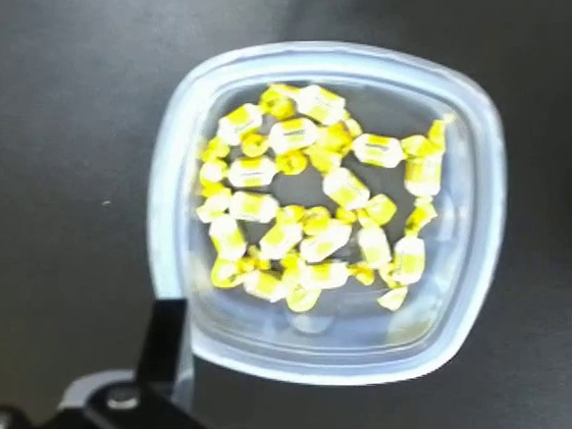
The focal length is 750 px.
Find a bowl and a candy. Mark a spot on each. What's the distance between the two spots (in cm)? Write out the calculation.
Bowl: at (343, 343), depth ≈ 43.8 cm
Candy: at (252, 206), depth ≈ 42.6 cm
Gap in the image plane ≈ 9.6 cm
Depth gap = 43.8 - 42.6 = 1.2 cm
Total distance = √(gap in the image plane² + depth gap²) = √(9.6² + 1.2²) = 9.7 cm
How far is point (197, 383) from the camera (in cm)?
47.6
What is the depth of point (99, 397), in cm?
11.5
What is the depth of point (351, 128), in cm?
41.0
